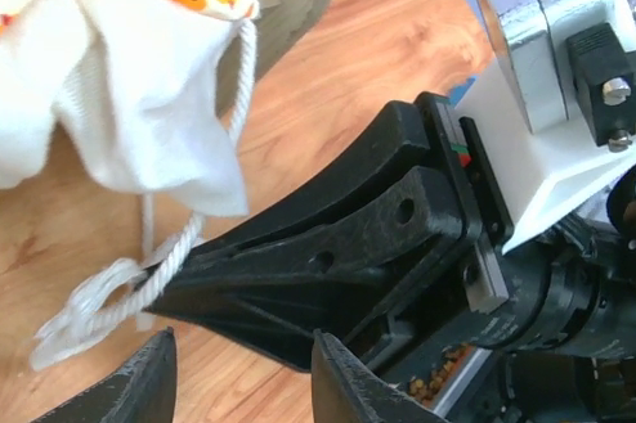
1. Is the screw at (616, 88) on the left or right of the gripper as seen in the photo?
right
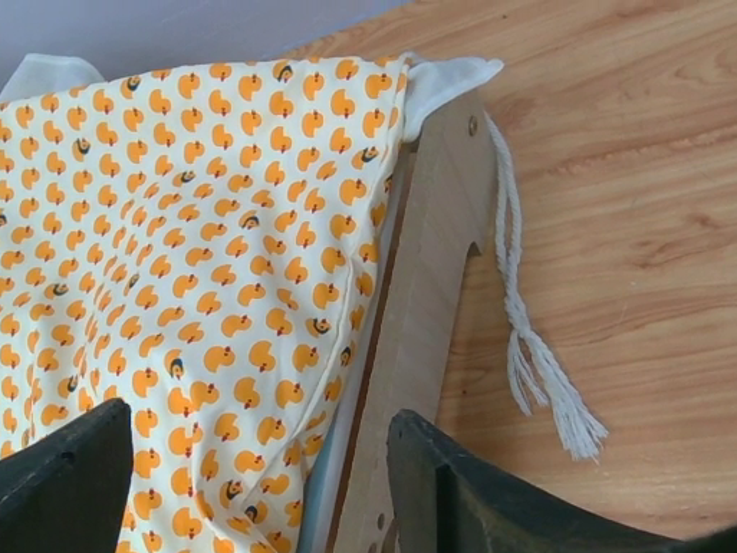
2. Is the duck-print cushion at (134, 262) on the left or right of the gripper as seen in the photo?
left
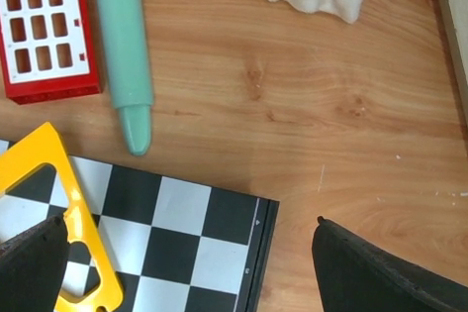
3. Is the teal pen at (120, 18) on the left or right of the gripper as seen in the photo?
left
